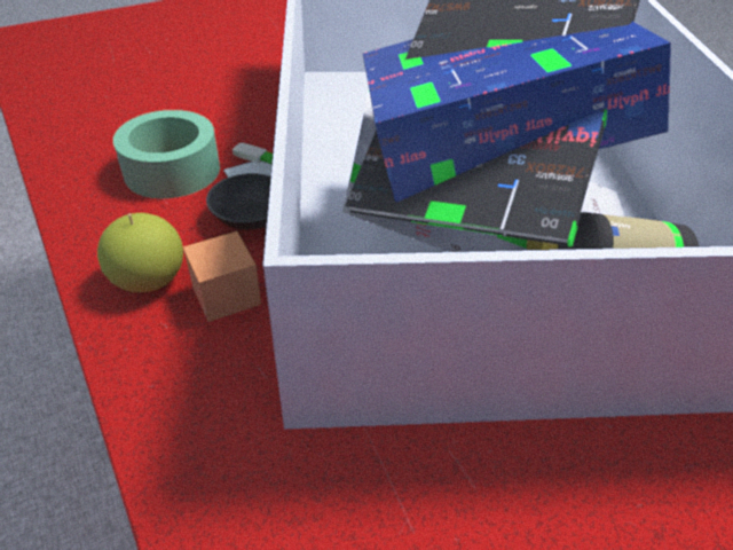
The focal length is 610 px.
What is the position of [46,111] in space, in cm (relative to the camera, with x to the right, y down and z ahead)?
(-41.8, -21.3, 79.3)

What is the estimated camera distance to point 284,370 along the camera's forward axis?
1.353 ft

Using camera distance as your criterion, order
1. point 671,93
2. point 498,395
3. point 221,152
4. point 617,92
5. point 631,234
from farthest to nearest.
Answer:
point 221,152
point 671,93
point 631,234
point 498,395
point 617,92

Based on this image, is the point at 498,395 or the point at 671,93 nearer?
the point at 498,395

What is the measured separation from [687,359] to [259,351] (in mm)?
330

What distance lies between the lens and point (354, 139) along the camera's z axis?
2.486ft

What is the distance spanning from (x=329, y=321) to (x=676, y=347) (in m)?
0.243

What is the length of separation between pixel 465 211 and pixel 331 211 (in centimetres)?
25.5

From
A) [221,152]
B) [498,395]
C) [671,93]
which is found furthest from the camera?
[221,152]

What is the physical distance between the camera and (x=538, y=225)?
0.396 m

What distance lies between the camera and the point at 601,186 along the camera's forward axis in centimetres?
69.8

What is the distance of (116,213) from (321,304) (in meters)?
0.373

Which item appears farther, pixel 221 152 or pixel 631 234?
pixel 221 152

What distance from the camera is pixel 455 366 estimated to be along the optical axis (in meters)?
0.420

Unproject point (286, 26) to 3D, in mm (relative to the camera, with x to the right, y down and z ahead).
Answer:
(-77, -240, 588)

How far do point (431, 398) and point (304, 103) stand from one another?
0.511 m

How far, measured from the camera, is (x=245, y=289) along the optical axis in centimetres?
53.4

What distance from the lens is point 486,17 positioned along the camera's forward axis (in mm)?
490

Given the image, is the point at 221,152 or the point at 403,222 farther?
the point at 221,152

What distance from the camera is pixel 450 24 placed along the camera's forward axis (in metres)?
0.501

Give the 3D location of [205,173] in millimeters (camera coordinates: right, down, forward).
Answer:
(-179, -112, 673)

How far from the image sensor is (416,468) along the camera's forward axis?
442mm

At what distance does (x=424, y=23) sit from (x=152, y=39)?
0.615 m
